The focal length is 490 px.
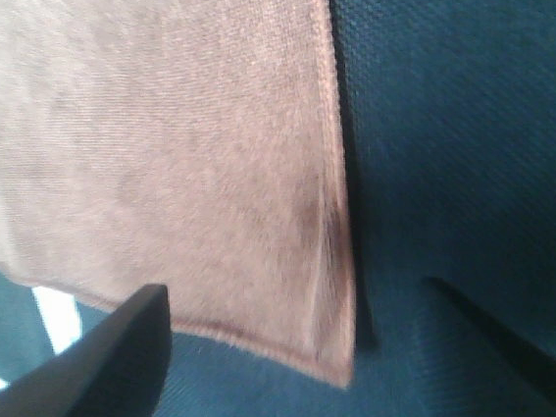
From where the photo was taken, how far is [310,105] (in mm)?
134

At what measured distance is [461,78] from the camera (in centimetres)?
11.2

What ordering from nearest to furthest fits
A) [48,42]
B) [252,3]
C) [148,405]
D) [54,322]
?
[148,405] < [252,3] < [48,42] < [54,322]

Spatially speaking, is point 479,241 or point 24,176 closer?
point 479,241

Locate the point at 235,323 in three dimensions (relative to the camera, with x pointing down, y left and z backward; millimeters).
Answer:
(41, 15, -176)

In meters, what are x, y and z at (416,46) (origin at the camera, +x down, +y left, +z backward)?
(-0.038, -0.033, -0.115)

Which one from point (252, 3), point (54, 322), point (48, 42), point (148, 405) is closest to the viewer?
point (148, 405)

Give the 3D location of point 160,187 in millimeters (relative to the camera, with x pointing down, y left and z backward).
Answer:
(-7, 42, -175)

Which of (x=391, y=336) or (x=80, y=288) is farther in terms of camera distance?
(x=80, y=288)

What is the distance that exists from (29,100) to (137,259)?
0.253ft

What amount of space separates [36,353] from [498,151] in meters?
0.256

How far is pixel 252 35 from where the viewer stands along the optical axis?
5.39 inches

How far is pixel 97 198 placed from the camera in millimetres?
195

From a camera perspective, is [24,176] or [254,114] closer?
[254,114]

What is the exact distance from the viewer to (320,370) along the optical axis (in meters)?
0.161

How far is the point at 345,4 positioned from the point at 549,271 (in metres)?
0.081

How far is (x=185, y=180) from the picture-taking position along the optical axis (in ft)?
0.548

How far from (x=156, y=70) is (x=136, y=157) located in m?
0.034

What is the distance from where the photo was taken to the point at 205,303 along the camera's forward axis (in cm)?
18.1

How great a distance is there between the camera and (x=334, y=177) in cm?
13.7

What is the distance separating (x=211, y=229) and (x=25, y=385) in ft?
0.309

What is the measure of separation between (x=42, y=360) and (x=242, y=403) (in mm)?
139

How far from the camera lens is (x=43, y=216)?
0.218 m
